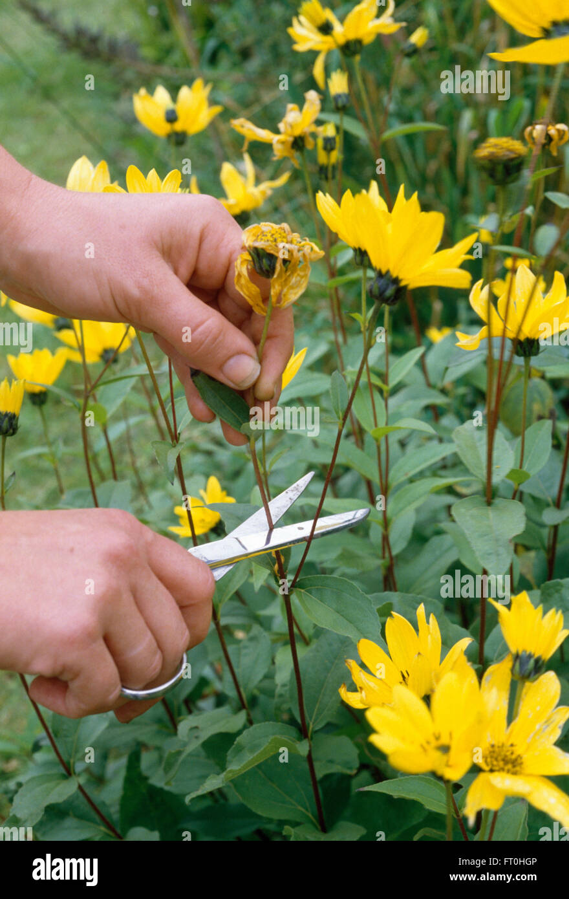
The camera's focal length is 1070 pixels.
Compute the depth of the scissor blade at pixel x=271, y=539 in camera coordinates. In metres, please. Tell me briefly.
Answer:
About 0.479 m from the camera.
What's the distance between the plant stem at pixel x=337, y=443 and the scissors at pixel x=257, y=545 in metres? Tell me briefly.
Answer:
Around 0.064 m.
